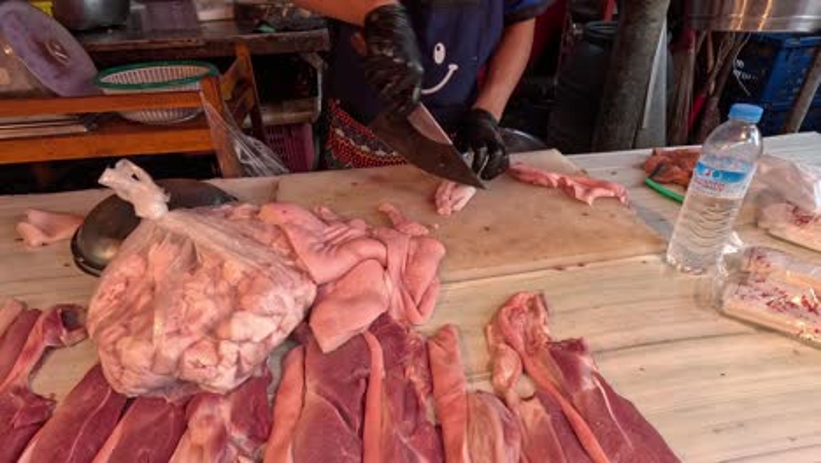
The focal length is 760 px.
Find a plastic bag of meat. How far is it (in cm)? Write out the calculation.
Position in the image: (193, 295)
Endpoints: (99, 353), (285, 237)
Size in pixels = sqrt((285 - 99)^2 + (353 - 237)^2) = 219 px
True size: about 24.2 cm
Distance from the camera = focal length * true size / size in pixels = 760 * 24.2 / 219 = 84.0 cm
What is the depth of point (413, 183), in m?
1.203
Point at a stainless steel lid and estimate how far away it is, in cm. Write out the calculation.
Position in the image: (125, 221)
Endpoints: (72, 249), (211, 185)
Size in pixels = sqrt((211 - 72)^2 + (249 - 185)^2) = 153 px
True size: about 20.0 cm
Distance from the camera = focal length * true size / size in pixels = 760 * 20.0 / 153 = 99.3 cm
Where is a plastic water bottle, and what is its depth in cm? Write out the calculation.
Position in the image: (716, 192)
Endpoints: (685, 270), (751, 106)
Size in pixels = sqrt((751 - 685)^2 + (270 - 106)^2) = 177 px
True size: about 22.9 cm
Distance from the camera = focal length * true size / size in pixels = 760 * 22.9 / 177 = 98.3 cm
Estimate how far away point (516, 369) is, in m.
0.863
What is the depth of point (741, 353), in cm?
88.7
